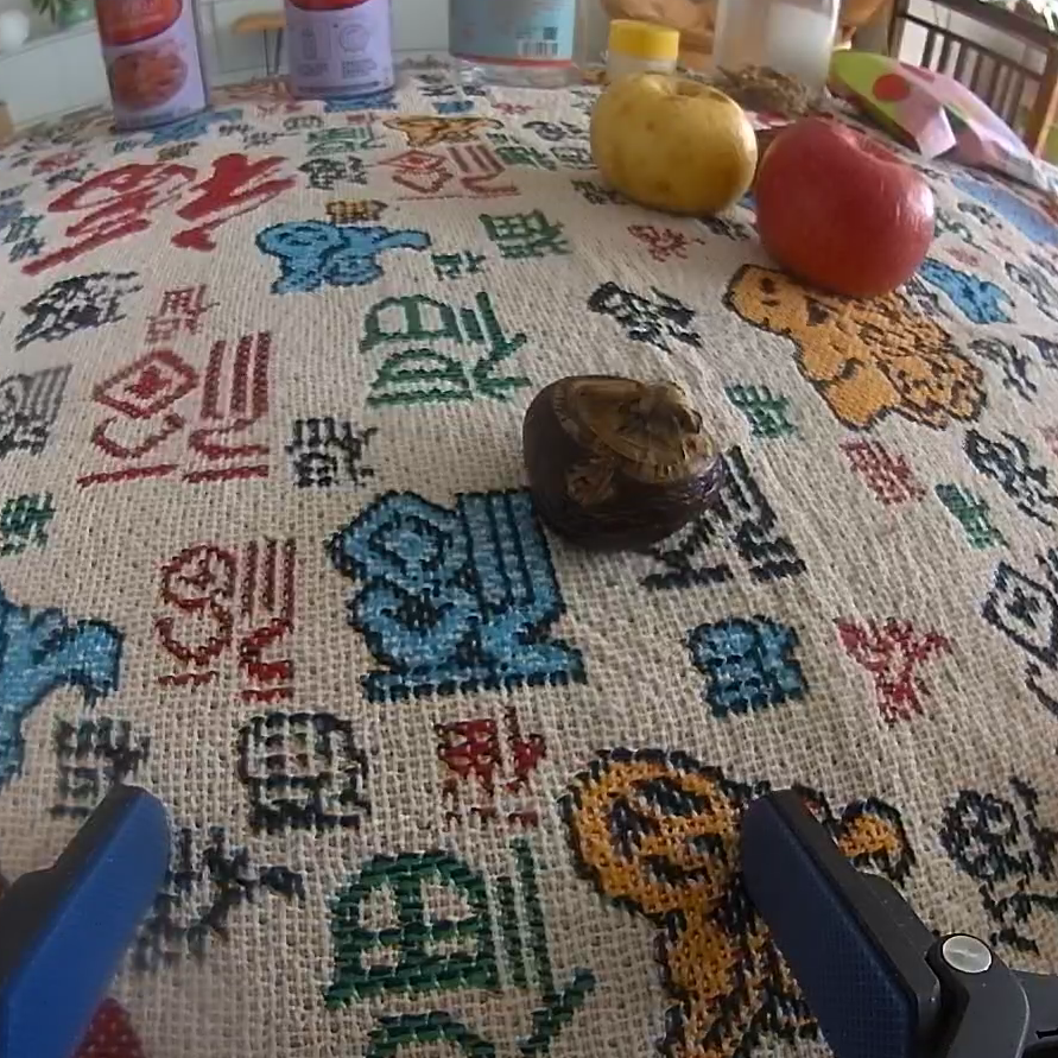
If the dark mangosteen at pixel (x=621, y=460) were picked up and set down at the red apple at pixel (x=844, y=208), it would have traveled across the image to the right.
If the robot picked up the yellow apple at pixel (x=672, y=143), it would carry it to the red apple at pixel (x=844, y=208) by moving it to the right in the frame.
Camera depth of the dark mangosteen at pixel (x=621, y=460) relative to the yellow apple at pixel (x=672, y=143): closer.
In image terms, the vertical direction the dark mangosteen at pixel (x=621, y=460) must move to reach the yellow apple at pixel (x=672, y=143) is up.
